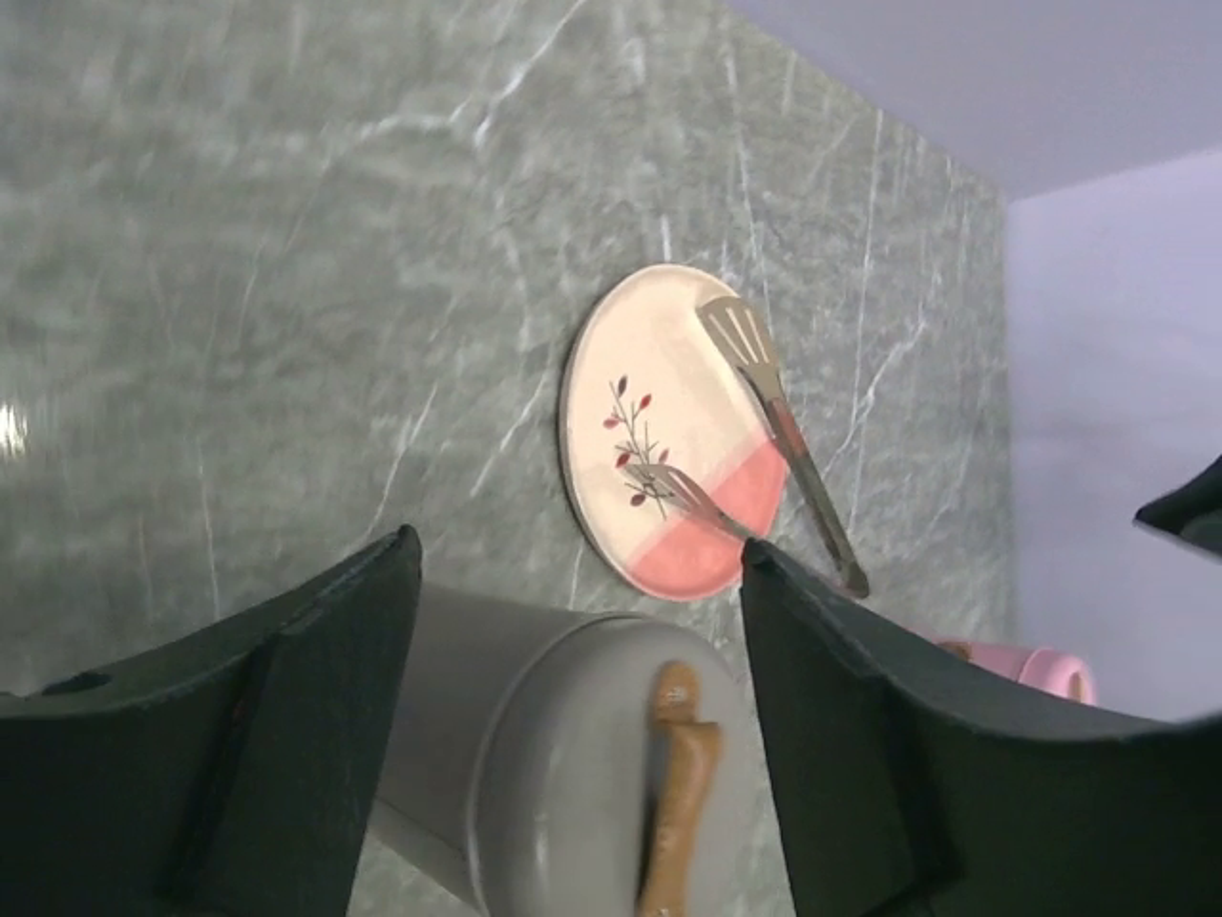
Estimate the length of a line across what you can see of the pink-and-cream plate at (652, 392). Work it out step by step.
Physical size ~ 20.1 cm
Edge pixels: (620, 285), (710, 593)
Size in pixels = sqrt((710 - 620)**2 + (593 - 285)**2) = 321 px
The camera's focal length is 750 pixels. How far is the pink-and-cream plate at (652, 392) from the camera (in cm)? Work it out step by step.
Depth = focal length * physical size / size in pixels = 750 * 20.1 / 321 = 47.0 cm
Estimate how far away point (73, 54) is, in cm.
26.1
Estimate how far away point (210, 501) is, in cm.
28.9
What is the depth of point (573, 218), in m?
0.42
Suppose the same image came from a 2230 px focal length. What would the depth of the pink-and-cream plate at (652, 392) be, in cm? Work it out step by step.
Depth = focal length * physical size / size in pixels = 2230 * 20.1 / 321 = 139.6 cm
